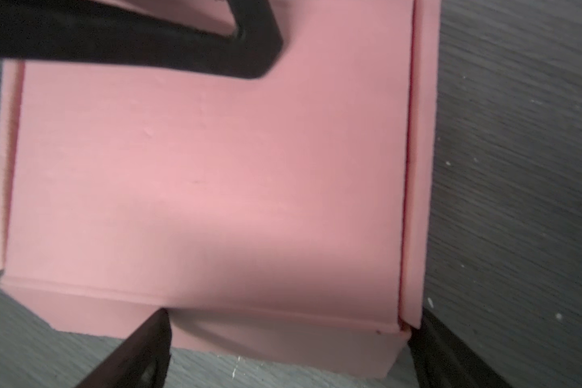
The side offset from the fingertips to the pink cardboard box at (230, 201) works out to 0.021 m to the left.
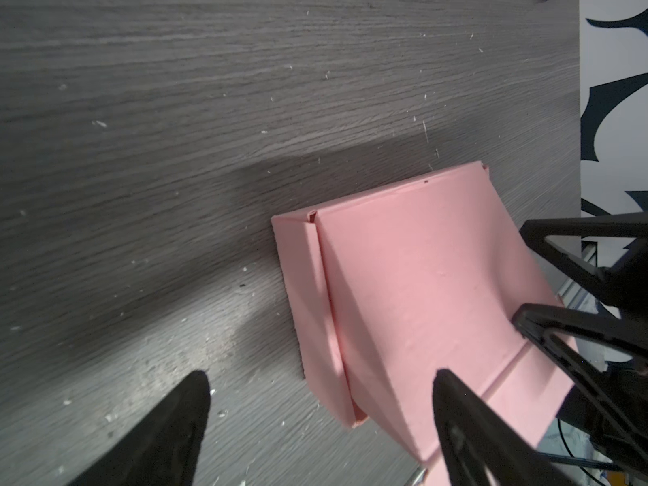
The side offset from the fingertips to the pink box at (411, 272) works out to 0.044 m to the right.
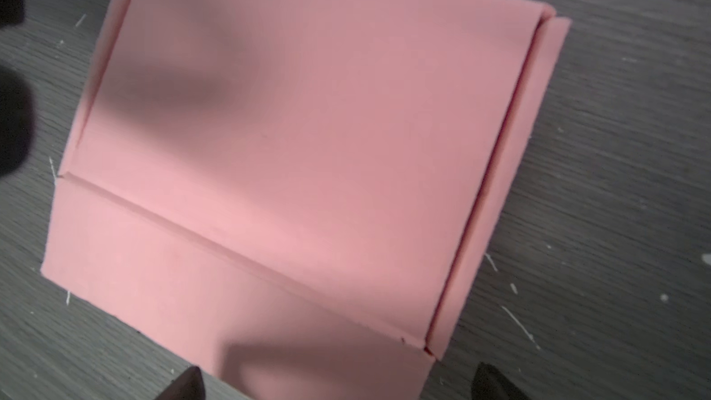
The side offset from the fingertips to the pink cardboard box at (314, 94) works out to 0.011 m to the left.
